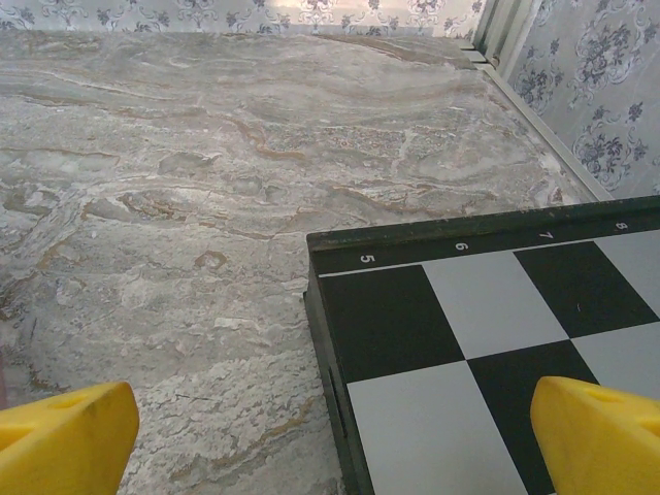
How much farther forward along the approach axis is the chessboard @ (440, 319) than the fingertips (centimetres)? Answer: 4.5 centimetres.
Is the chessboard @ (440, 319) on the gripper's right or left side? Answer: Right.
